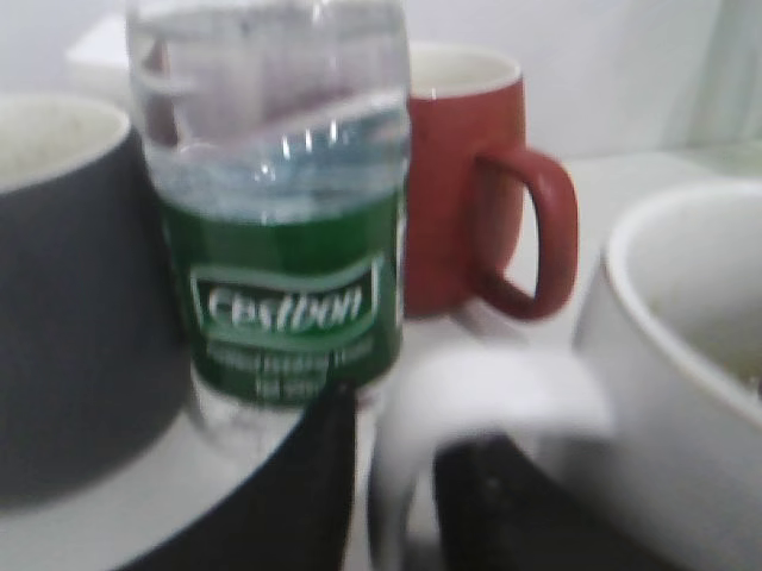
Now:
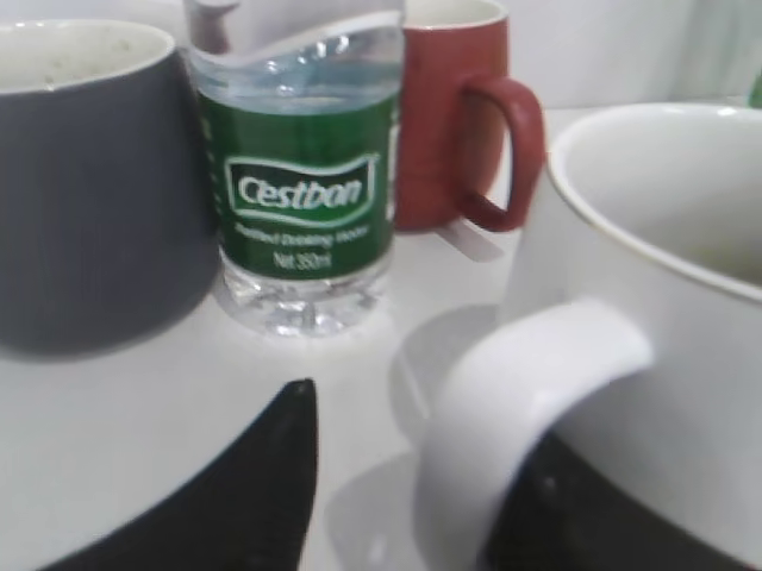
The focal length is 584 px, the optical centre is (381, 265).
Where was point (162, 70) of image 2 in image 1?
[113, 159]
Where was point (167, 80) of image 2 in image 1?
[118, 170]
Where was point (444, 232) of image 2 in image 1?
[459, 317]
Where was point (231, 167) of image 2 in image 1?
[198, 283]
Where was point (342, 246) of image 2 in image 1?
[339, 370]
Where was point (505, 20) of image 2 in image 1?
[521, 80]
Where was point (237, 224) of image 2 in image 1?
[208, 348]
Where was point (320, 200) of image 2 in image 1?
[312, 319]
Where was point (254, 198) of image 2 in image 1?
[227, 320]
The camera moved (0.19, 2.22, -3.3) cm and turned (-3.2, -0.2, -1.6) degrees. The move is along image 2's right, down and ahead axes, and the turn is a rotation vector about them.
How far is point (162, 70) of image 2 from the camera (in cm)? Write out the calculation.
Same point in image 1: (113, 159)
Lens distortion: small
With the camera's turn undone = (113, 159) rotated by (3.2, 0.2, 1.6) degrees = (116, 118)
Shift in y = 118 - 70 = 48 px
Pixels from centre = 118 - 265 = -147 px
Depth = (focal length · move down - pixels from centre · move ahead) / shift = (584 · 2.22 - (-147) · (-3.3)) / 48 = (1296.48 - 485.1) / 48 = 811.38 / 48 = 16.9 cm
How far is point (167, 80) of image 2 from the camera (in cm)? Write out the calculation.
Same point in image 1: (118, 170)
Lens distortion: small
With the camera's turn undone = (118, 170) rotated by (3.2, 0.2, 1.6) degrees = (121, 129)
Shift in y = 129 - 80 = 49 px
Pixels from centre = 129 - 265 = -136 px
Depth = (focal length · move down - pixels from centre · move ahead) / shift = (584 · 2.22 - (-136) · (-3.3)) / 49 = (1296.48 - 448.8) / 49 = 847.68 / 49 = 17.3 cm
